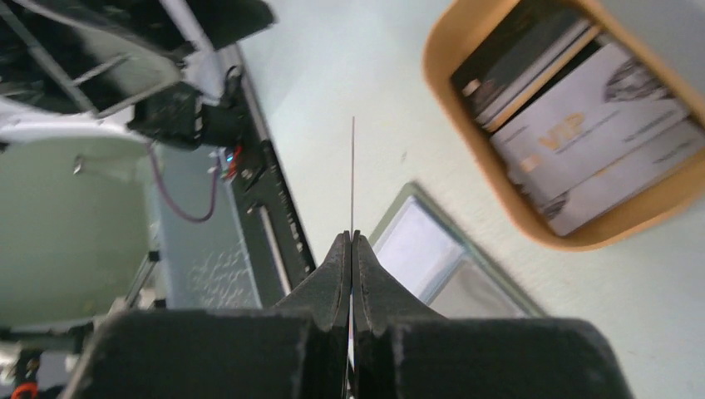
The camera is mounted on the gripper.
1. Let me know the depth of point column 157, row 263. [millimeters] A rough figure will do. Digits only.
837
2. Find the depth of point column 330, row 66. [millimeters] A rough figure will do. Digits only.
420
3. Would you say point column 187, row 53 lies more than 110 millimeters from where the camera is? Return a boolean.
True
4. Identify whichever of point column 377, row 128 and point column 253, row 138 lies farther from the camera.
point column 253, row 138
